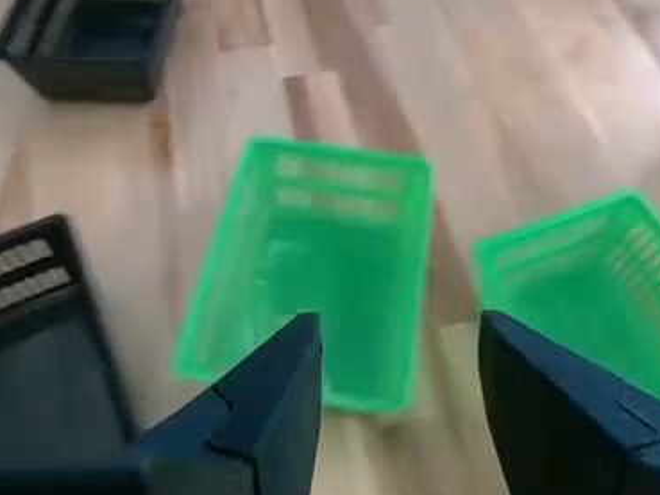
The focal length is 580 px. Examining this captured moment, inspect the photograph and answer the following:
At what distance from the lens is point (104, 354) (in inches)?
13.15

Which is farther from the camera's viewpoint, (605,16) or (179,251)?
(605,16)

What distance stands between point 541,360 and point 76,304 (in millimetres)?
328

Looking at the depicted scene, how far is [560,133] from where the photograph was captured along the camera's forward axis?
0.44 metres

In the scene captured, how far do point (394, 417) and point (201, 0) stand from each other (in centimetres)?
40.1

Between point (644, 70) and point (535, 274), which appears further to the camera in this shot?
point (644, 70)

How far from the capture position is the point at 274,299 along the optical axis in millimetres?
358

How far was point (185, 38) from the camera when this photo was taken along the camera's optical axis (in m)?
0.49

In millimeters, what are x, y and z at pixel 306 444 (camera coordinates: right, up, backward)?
(-3, -29, -85)

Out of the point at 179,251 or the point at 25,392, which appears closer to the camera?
the point at 25,392

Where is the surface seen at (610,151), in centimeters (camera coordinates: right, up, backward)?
(21.1, 7.3, -42.8)

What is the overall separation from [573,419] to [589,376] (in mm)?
10

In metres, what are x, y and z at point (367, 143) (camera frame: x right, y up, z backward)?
(0.028, 0.077, -0.428)

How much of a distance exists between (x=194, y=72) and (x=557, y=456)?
45.0 centimetres

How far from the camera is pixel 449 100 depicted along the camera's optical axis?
1.489 feet

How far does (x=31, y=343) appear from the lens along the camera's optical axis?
0.34 meters

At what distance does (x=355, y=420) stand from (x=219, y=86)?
0.28 m

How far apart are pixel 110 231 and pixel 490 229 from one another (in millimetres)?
253

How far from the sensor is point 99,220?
1.276ft

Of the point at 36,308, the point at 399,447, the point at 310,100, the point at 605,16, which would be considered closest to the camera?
the point at 399,447

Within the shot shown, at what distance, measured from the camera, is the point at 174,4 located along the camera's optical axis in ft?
1.58

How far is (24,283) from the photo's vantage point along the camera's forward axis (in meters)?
0.34

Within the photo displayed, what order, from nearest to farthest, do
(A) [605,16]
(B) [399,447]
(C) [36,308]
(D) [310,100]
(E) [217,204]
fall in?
1. (B) [399,447]
2. (C) [36,308]
3. (E) [217,204]
4. (D) [310,100]
5. (A) [605,16]
